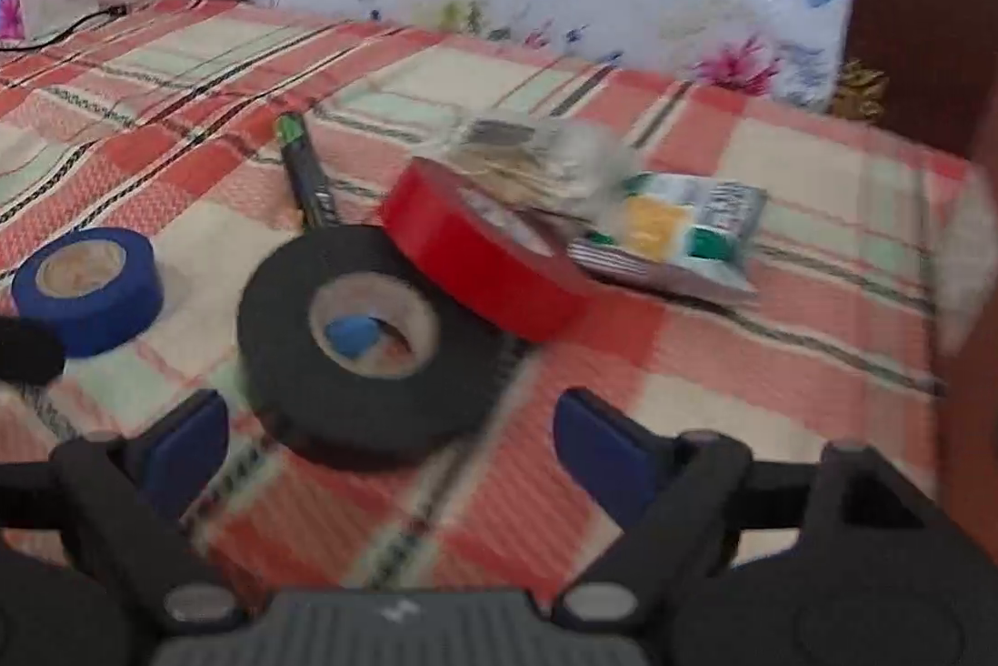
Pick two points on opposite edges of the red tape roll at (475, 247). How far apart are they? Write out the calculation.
Actual size ≈ 6.6 cm
Edge pixels: (392, 190), (576, 318)
Size in pixels = √((576 − 392)² + (318 − 190)²) = 224 px
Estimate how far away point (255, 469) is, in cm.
17.2
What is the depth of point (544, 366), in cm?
20.2
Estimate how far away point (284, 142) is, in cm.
29.7
